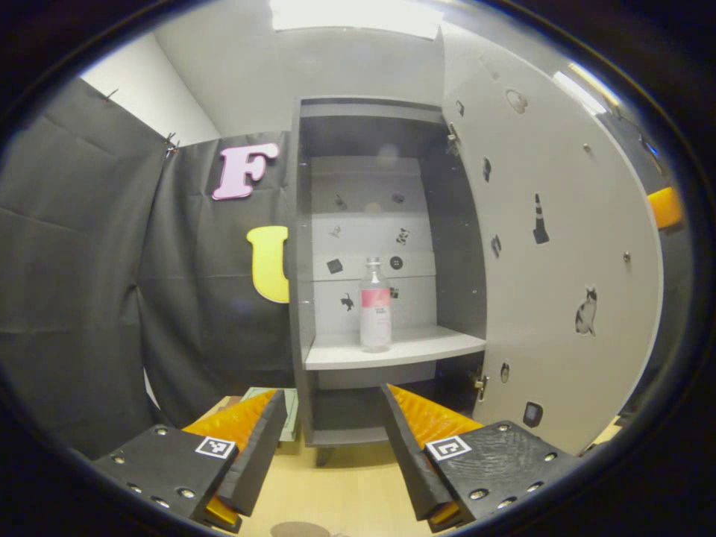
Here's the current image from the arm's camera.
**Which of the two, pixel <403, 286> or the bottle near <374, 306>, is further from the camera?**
Pixel <403, 286>

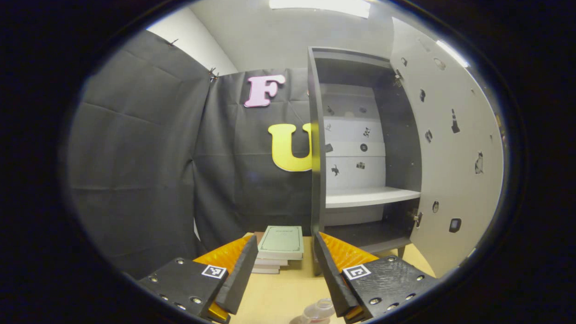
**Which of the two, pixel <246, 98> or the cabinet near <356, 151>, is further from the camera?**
Pixel <246, 98>

